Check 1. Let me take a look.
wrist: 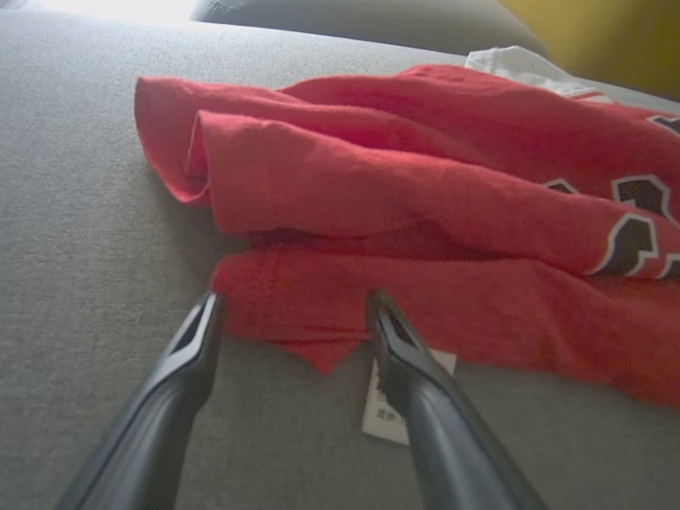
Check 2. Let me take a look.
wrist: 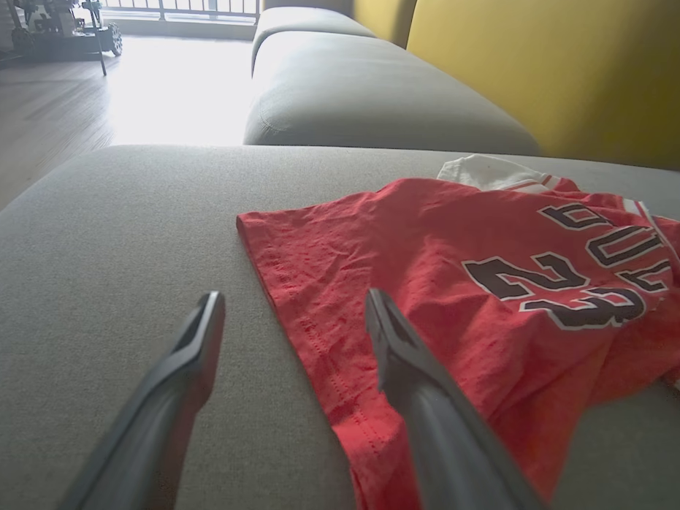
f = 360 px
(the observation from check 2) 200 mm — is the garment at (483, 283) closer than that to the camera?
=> no
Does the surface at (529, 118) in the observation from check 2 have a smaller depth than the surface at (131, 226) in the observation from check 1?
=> no
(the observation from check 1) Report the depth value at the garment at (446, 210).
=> 114 mm
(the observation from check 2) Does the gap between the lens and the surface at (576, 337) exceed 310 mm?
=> no
